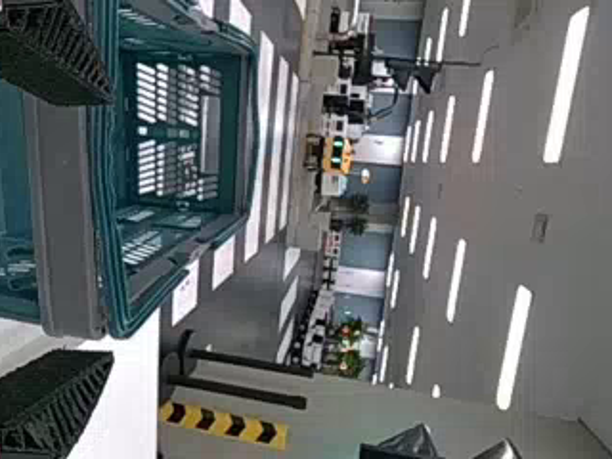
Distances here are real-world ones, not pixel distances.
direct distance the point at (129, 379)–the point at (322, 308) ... 11.30 m
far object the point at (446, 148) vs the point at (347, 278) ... the point at (347, 278)
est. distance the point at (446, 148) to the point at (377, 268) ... 5.43 m
